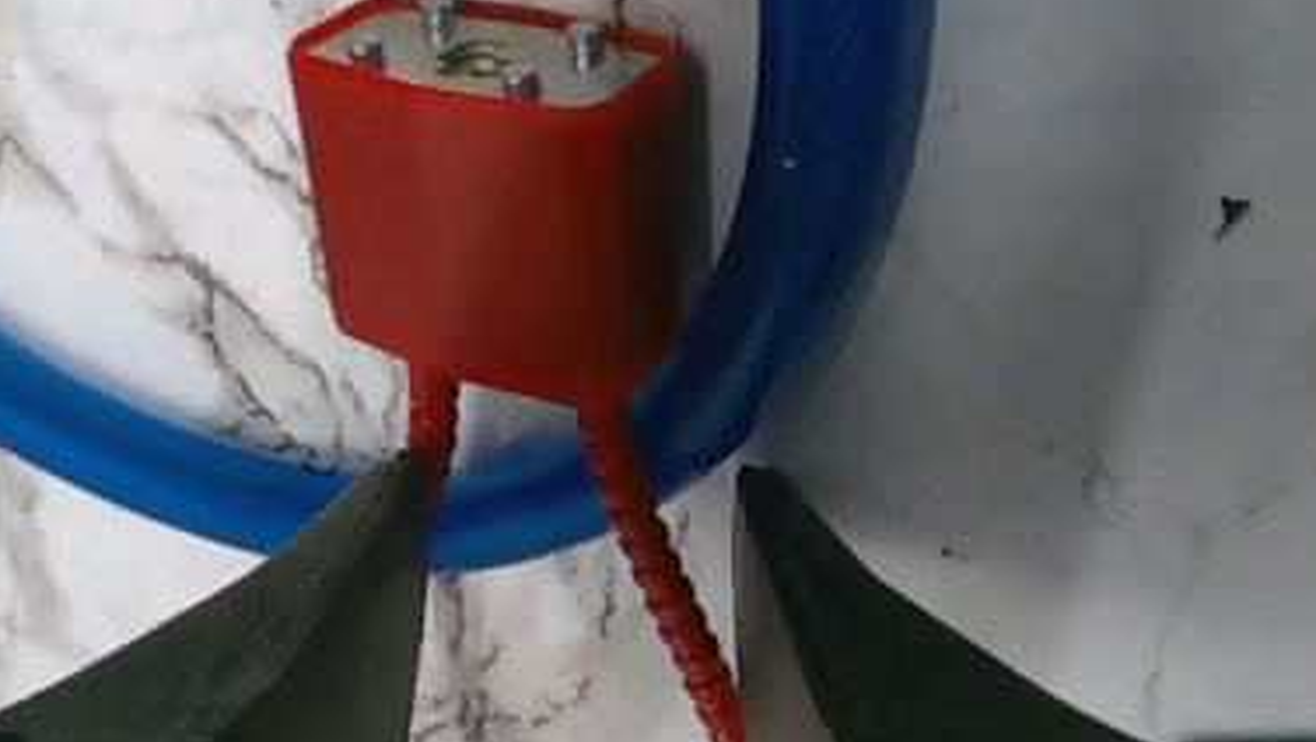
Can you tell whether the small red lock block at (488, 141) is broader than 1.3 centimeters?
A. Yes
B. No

A. Yes

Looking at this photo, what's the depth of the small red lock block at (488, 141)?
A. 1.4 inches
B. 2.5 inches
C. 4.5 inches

C. 4.5 inches

